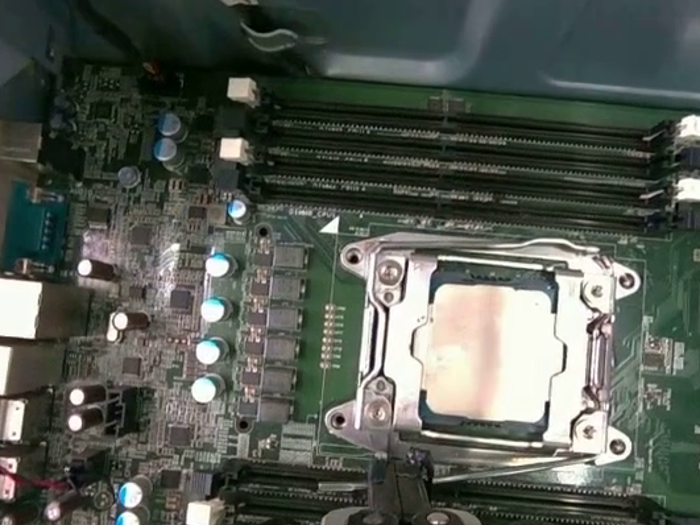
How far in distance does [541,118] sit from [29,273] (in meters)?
0.187

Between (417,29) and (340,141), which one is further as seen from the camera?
(340,141)

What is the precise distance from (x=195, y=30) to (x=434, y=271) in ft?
0.358

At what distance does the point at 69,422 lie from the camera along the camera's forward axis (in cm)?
16.7

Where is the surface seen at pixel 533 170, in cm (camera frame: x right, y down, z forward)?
(6.4, -3.2, 18.3)

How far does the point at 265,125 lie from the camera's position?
176 mm

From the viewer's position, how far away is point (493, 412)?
0.550 ft

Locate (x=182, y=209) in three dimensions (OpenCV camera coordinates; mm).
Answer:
(-59, -19, 187)

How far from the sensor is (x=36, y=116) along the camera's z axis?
18.5 cm

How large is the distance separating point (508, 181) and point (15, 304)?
161 millimetres

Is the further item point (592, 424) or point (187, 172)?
point (187, 172)

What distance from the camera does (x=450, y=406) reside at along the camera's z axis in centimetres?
16.9

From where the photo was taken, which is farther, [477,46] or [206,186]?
[206,186]

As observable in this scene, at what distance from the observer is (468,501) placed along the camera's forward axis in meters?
0.170

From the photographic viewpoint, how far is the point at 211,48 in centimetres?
18.0

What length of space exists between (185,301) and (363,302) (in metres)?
0.062

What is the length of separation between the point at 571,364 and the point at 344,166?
0.101 metres

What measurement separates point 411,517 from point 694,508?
0.392 feet

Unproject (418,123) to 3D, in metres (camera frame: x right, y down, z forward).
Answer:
(0.024, -0.048, 0.183)

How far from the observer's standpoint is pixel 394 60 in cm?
18.2

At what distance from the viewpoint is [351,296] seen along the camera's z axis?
0.181 meters
